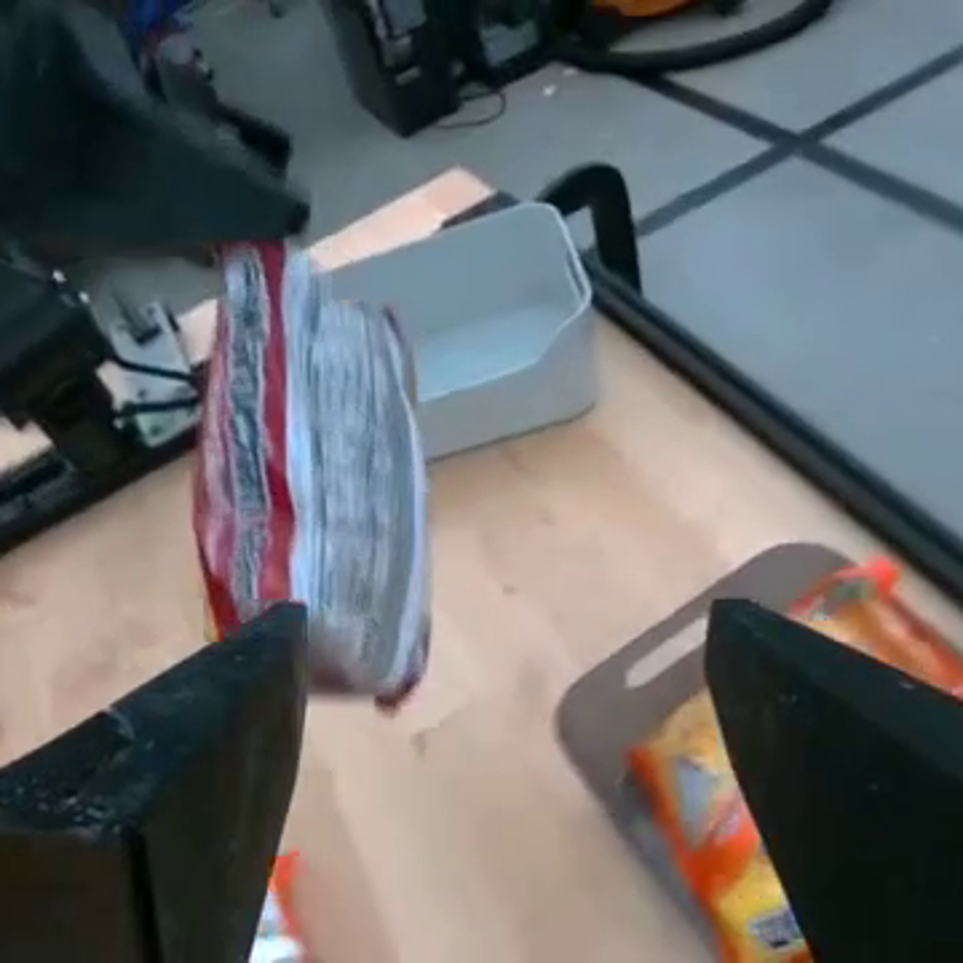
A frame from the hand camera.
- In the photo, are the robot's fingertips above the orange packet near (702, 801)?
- Yes.
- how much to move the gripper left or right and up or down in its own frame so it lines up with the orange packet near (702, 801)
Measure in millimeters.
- To line the gripper up with the orange packet near (702, 801) in its own frame, it should move 103mm to the right and 184mm down.
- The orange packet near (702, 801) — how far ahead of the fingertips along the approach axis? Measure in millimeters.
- Roughly 185mm ahead of the tips.
